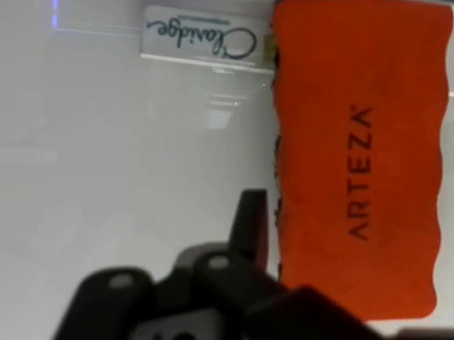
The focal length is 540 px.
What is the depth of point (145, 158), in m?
0.219
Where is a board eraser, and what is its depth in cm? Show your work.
Location: (360, 87)
Endpoints: (276, 153), (441, 163)
Size in pixels = sqrt((441 - 276)^2 + (163 - 153)^2) = 165 px
Physical size ≈ 5.4 cm
Depth = focal length * physical size / size in pixels = 540 * 5.4 / 165 = 17.7 cm
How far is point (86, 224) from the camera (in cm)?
22.9
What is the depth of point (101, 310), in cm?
9.8
